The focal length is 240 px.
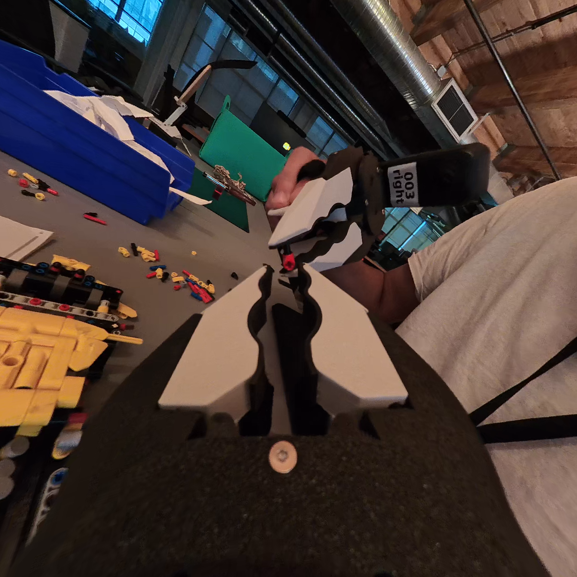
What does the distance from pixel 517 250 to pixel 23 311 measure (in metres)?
0.446

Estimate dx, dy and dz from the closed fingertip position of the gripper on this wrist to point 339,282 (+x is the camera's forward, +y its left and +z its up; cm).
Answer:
(26.4, -8.7, -0.3)

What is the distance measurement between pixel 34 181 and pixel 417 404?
1.549ft

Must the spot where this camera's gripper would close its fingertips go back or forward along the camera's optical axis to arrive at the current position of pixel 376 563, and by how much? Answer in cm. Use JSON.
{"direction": "back", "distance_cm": 11.5}

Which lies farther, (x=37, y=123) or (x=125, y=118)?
(x=125, y=118)

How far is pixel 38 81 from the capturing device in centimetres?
42.2

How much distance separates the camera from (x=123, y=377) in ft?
0.654

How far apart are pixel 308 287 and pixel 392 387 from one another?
0.188 feet

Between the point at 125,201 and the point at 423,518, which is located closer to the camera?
the point at 423,518

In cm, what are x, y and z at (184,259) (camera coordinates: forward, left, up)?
(39.4, 17.0, 4.7)

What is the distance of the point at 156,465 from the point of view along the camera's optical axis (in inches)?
1.90

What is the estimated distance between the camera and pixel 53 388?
113 millimetres

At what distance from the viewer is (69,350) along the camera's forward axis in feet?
0.422

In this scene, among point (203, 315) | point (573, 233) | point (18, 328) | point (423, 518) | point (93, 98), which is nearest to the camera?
point (423, 518)

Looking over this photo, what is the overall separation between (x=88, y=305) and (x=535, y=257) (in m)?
0.449

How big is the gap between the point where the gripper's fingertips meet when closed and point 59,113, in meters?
0.385

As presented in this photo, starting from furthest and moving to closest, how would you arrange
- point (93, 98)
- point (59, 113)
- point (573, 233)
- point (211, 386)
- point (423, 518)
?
point (93, 98) > point (59, 113) > point (573, 233) > point (211, 386) > point (423, 518)

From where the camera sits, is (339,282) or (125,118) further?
(125,118)

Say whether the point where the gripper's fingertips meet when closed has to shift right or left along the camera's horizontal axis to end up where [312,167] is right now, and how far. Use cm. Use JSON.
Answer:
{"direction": "right", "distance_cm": 2.0}

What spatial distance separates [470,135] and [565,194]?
4410 mm

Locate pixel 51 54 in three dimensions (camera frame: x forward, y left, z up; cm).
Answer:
(101.4, 99.4, 98.0)

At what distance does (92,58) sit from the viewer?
170.55 inches

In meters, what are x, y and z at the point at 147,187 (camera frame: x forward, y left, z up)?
(0.365, 0.213, 0.151)

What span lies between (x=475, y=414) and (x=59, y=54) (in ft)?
18.504

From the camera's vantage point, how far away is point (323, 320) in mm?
92

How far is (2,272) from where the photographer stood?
0.187 metres

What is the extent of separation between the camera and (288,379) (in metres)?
0.307
